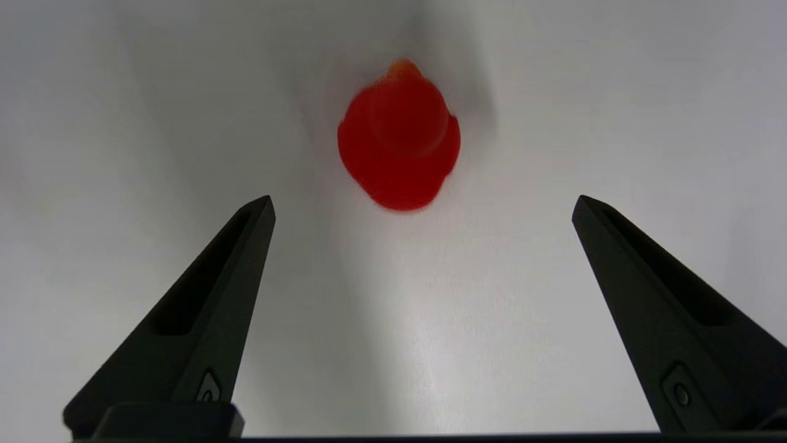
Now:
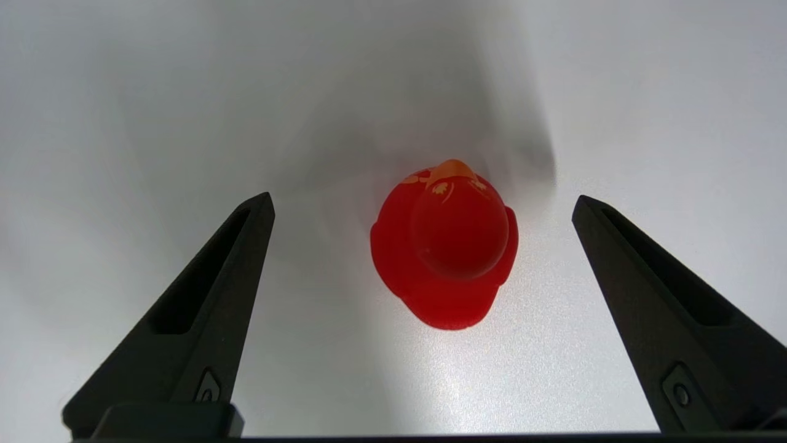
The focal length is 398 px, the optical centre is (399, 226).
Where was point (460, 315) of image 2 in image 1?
[410, 197]
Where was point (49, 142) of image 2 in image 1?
[61, 42]
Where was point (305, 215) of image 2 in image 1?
[284, 122]
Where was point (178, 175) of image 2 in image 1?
[175, 79]
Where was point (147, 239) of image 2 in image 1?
[146, 135]
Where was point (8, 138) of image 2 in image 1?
[23, 35]
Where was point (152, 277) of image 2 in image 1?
[149, 170]
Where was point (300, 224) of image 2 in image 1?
[280, 129]
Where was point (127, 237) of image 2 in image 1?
[128, 132]
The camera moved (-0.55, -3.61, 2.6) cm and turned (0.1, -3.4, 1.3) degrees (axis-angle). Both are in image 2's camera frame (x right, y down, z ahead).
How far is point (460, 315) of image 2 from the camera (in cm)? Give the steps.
Same point in image 1: (410, 197)
Lens distortion: small
Corrected for the turn = (410, 197) rotated by (-0.1, 3.4, -1.3) degrees = (433, 197)
Shift in y = 197 − 315 = -118 px
Pixels from centre = 197 − 226 = -29 px
Depth = (focal length × move down − pixels from centre × move ahead) / shift = (398 × (-3.61) − (-29) × 2.6) / (-118) = (-1436.78 − (-75.4)) / (-118) = -1361.38 / (-118) = 11.5 cm
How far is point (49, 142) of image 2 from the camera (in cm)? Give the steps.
Same point in image 1: (61, 42)
Lens distortion: small
Corrected for the turn = (61, 42) rotated by (-0.1, 3.4, -1.3) degrees = (96, 58)
Shift in y = 58 − 142 = -84 px
Pixels from centre = 58 − 226 = -168 px
Depth = (focal length × move down − pixels from centre × move ahead) / shift = (398 × (-3.61) − (-168) × 2.6) / (-84) = (-1436.78 − (-436.8)) / (-84) = -999.98 / (-84) = 11.9 cm
